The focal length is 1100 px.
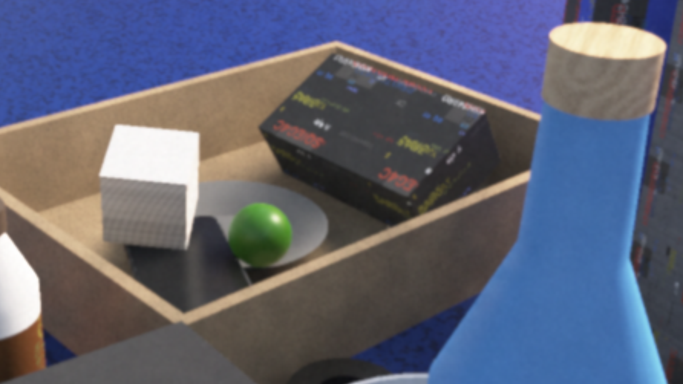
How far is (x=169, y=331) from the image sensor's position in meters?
0.550

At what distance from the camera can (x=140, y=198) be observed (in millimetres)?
714

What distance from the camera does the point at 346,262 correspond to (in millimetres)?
654

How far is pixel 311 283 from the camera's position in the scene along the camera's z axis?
637 millimetres

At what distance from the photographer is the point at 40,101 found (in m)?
1.056

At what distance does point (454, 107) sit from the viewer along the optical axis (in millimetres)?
828

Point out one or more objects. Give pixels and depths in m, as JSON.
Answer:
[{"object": "box", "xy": [380, 141], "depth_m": 0.830}, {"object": "cube", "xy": [149, 187], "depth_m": 0.708}]
